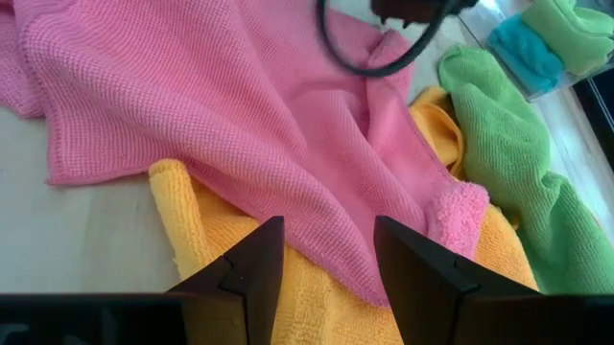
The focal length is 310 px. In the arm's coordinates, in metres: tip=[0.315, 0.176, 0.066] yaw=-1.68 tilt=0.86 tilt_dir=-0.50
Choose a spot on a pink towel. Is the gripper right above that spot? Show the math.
Pink towel: at (199, 81)
Going straight down, the gripper lands at: (263, 260)
Gap right in the image ≈ -0.051 m
Gap up in the image ≈ 0.103 m
Image right, in the arm's axes = (cos(yaw), sin(yaw)) = (cos(-1.68), sin(-1.68)) = (-0.109, -0.994)
Image up, in the arm's axes = (-sin(yaw), cos(yaw)) = (0.994, -0.109)
Move = gap right * image right + gap up * image up = -0.051 * (-0.109, -0.994) + 0.103 * (0.994, -0.109) = (0.108, 0.039) m
New position = tip + move = (0.315, 0.176) + (0.108, 0.039) = (0.423, 0.215) m
Distance to move = sqrt(0.108^2 + 0.039^2) = 0.115 m
Lined up (within 0.02 m)? 0.115 >= 0.02, so no
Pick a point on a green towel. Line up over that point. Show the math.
Green towel: at (568, 248)
Going straight down, the gripper lands at: (263, 260)
Gap right in the image ≈ 0.204 m
Gap up in the image ≈ 0.013 m
Image right, in the arm's axes = (cos(yaw), sin(yaw)) = (cos(-1.68), sin(-1.68)) = (-0.109, -0.994)
Image up, in the arm's axes = (-sin(yaw), cos(yaw)) = (0.994, -0.109)
Move = gap right * image right + gap up * image up = 0.204 * (-0.109, -0.994) + 0.013 * (0.994, -0.109) = (-0.009, -0.204) m
New position = tip + move = (0.315, 0.176) + (-0.009, -0.204) = (0.306, -0.028) m
Distance to move = sqrt((-0.009)^2 + (-0.204)^2) = 0.204 m
Lined up before moving (within 0.02 m)? 0.204 >= 0.02, so no
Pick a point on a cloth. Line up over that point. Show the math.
Cloth: at (519, 46)
Going straight down, the gripper lands at: (263, 260)
Gap right in the image ≈ 0.305 m
Gap up in the image ≈ 0.273 m
Image right, in the arm's axes = (cos(yaw), sin(yaw)) = (cos(-1.68), sin(-1.68)) = (-0.109, -0.994)
Image up, in the arm's axes = (-sin(yaw), cos(yaw)) = (0.994, -0.109)
Move = gap right * image right + gap up * image up = 0.305 * (-0.109, -0.994) + 0.273 * (0.994, -0.109) = (0.238, -0.333) m
New position = tip + move = (0.315, 0.176) + (0.238, -0.333) = (0.553, -0.157) m
Distance to move = sqrt(0.238^2 + (-0.333)^2) = 0.409 m
Lined up before moving (within 0.02 m)? 0.409 >= 0.02, so no
